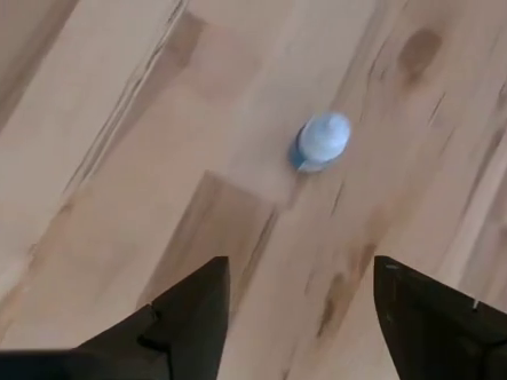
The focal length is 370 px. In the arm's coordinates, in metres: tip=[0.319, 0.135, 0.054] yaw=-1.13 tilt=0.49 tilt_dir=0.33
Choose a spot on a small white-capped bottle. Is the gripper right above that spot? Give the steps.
Small white-capped bottle: pixel (322, 141)
Spot straight below the gripper: (283, 265)
Error right in the picture ≈ 0.012 m
Error up in the picture ≈ 0.049 m
Picture right, in the arm's axes = (cos(yaw), sin(yaw)) = (cos(-1.13), sin(-1.13)) = (0.427, -0.904)
Picture up, in the arm's axes = (-sin(yaw), cos(yaw)) = (0.904, 0.427)
Move = error right × picture right + error up × picture up = 0.012 × (0.427, -0.904) + 0.049 × (0.904, 0.427) = (0.049, 0.010) m
Goal = tip + move = (0.319, 0.135) + (0.049, 0.010) = (0.368, 0.145) m
Length of the move = √(0.049² + 0.010²) = 0.050 m
Lined up (within 0.02 m)? 0.050 ≥ 0.02, so no
